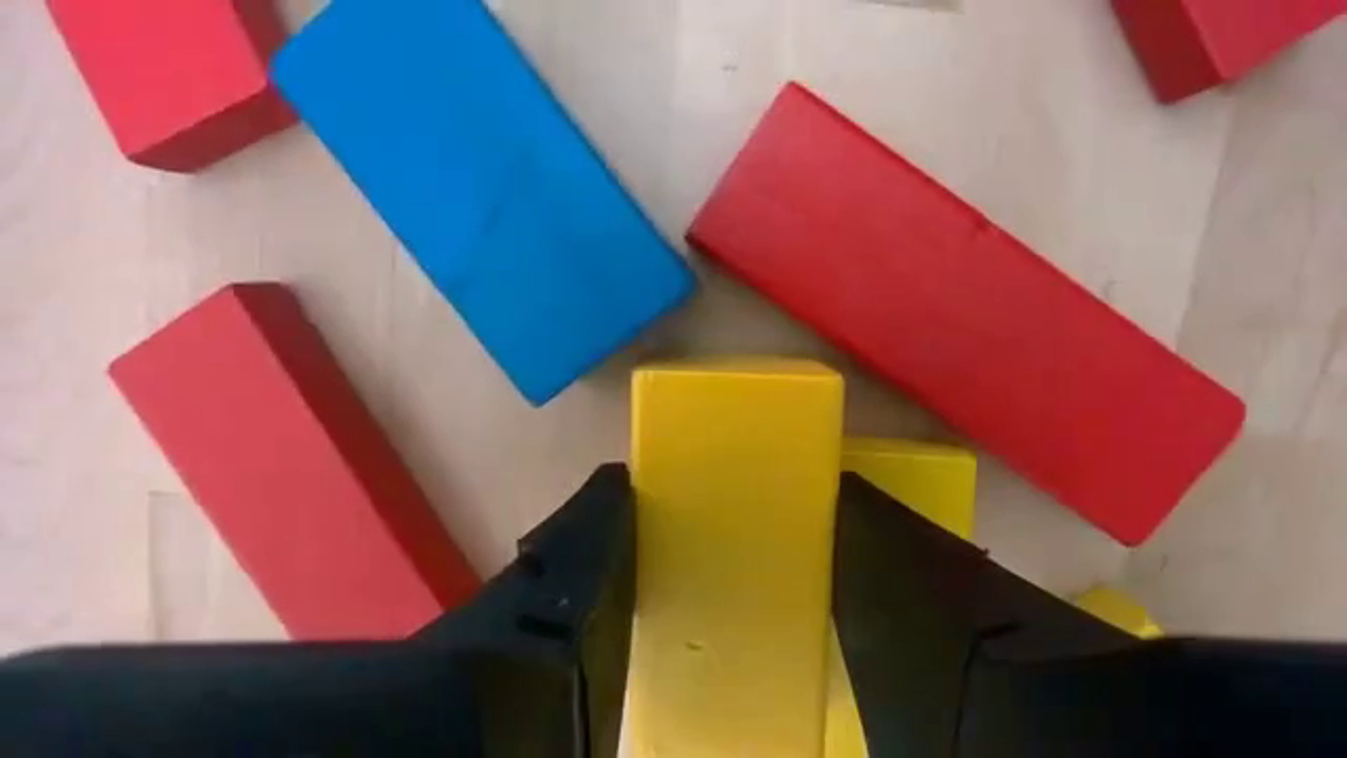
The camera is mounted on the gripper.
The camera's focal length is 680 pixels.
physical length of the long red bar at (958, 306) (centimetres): 8.9
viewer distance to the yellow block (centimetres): 9.1
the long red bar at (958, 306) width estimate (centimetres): 2.9
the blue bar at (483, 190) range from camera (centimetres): 9.9
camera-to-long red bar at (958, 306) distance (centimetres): 10.9
